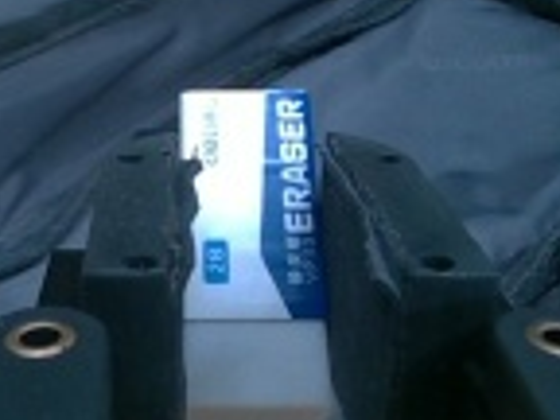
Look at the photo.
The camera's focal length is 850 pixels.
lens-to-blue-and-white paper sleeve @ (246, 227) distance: 10.4 centimetres.
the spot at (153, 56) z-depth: 21.3 centimetres.
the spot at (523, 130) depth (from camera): 23.8 centimetres.
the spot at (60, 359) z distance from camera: 6.7 centimetres.
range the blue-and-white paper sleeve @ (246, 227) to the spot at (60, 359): 4.0 centimetres.
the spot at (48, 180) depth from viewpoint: 20.1 centimetres.
